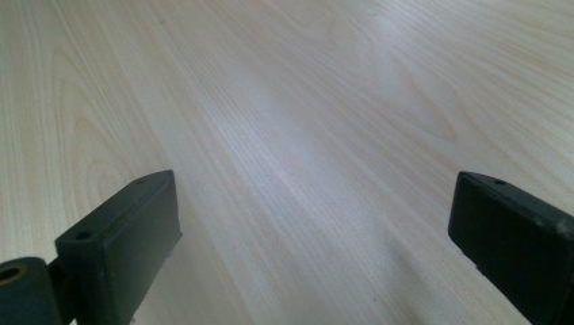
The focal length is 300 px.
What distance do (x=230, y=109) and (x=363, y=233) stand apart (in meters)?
0.104

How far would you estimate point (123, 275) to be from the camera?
0.063 meters

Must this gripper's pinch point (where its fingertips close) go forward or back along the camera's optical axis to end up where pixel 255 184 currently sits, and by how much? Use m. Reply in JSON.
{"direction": "forward", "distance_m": 0.038}

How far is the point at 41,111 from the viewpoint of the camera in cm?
19.1

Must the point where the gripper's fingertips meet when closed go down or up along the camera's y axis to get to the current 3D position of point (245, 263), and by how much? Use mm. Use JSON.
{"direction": "down", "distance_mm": 39}

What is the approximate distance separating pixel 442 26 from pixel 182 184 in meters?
0.196

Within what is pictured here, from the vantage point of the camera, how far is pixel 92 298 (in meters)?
0.058

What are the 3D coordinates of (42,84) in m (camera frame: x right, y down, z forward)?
(-0.170, -0.054, 0.204)

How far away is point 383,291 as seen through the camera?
0.121 meters

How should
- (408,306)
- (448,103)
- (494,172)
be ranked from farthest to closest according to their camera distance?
(448,103) > (494,172) > (408,306)

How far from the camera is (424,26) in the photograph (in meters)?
0.200

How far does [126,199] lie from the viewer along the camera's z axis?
0.236 ft

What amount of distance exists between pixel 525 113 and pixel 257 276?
0.539 feet

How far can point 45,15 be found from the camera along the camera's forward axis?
0.811ft

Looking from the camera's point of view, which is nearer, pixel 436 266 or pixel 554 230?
pixel 554 230

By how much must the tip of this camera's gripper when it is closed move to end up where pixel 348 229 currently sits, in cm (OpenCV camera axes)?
(2.0, 2.4, 2.3)

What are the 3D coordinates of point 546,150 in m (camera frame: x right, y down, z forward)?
(0.130, -0.006, 0.146)

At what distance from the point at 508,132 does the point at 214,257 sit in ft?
0.530

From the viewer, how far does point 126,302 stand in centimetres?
6.5

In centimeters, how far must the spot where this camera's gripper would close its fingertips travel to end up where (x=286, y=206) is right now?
3.6

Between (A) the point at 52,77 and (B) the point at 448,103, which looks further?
(A) the point at 52,77

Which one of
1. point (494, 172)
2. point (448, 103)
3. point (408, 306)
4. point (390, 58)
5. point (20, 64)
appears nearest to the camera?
point (408, 306)

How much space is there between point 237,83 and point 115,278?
0.484 feet

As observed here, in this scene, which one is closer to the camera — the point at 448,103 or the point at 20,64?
the point at 448,103

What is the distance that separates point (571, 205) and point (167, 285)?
0.605 feet

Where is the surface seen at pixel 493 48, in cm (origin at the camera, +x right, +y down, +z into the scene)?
(13.0, -7.2, 18.4)

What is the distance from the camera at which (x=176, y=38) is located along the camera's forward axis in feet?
0.710
